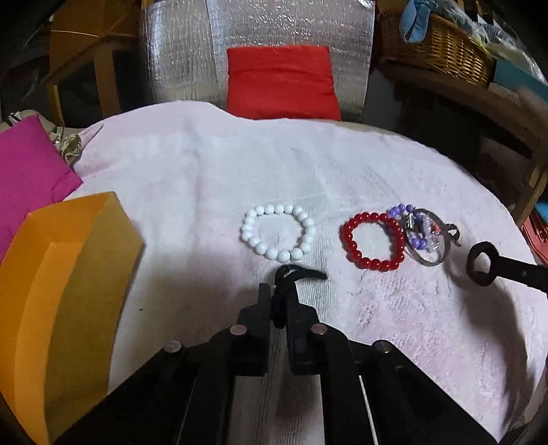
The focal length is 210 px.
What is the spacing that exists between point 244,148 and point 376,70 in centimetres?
85.5

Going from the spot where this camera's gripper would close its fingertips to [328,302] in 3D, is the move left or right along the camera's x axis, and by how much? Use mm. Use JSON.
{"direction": "right", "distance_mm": 40}

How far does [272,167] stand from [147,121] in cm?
39.8

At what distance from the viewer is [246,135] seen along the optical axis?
386 mm

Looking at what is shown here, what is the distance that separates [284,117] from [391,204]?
521 millimetres

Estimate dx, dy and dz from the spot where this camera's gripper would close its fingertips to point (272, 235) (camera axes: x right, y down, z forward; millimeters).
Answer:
(-1, -34, 49)

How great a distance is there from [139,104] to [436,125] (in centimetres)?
136.3

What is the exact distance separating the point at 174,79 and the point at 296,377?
1.051 m

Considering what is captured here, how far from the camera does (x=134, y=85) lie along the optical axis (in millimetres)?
598

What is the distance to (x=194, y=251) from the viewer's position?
0.570 ft

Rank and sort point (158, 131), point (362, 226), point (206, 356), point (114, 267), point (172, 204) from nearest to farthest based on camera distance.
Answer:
point (206, 356) → point (114, 267) → point (362, 226) → point (172, 204) → point (158, 131)

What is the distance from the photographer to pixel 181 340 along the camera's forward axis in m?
0.121

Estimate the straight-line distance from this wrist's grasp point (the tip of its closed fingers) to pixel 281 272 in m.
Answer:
0.021

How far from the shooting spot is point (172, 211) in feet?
0.699

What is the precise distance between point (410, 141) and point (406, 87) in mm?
560

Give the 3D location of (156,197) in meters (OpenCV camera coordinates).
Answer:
(-0.150, -0.048, 0.237)

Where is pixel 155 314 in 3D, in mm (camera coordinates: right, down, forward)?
(-90, 61, 134)

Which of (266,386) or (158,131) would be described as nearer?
(266,386)

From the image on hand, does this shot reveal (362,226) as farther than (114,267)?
Yes

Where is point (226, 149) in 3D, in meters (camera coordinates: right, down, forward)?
(-0.080, -0.144, 0.329)

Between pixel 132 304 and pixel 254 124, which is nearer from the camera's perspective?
pixel 132 304

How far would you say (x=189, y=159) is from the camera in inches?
12.36

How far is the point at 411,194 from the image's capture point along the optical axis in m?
0.241

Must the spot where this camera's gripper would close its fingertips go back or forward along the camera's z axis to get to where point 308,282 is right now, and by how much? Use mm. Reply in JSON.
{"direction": "forward", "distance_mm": 21}

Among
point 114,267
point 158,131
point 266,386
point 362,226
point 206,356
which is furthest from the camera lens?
point 158,131

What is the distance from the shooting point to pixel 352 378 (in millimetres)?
51

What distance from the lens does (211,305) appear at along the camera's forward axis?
0.140 meters
